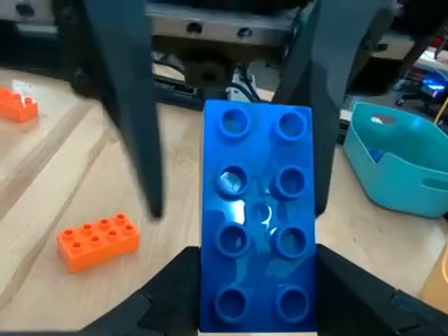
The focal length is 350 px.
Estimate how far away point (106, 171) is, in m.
0.406
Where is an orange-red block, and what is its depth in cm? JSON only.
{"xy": [103, 240], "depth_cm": 30.1}
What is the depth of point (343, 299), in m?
0.077
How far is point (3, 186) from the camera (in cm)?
35.0
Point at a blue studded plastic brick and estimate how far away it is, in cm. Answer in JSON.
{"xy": [258, 244], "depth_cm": 9.9}
